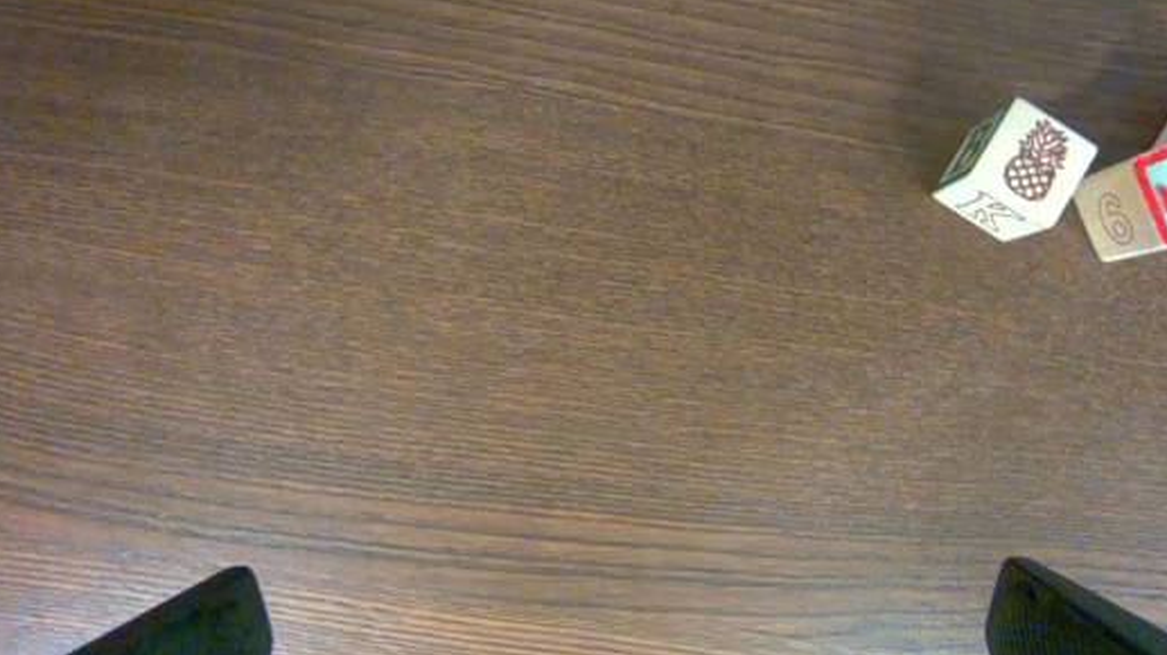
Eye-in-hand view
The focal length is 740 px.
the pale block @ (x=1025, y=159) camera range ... 9 inches
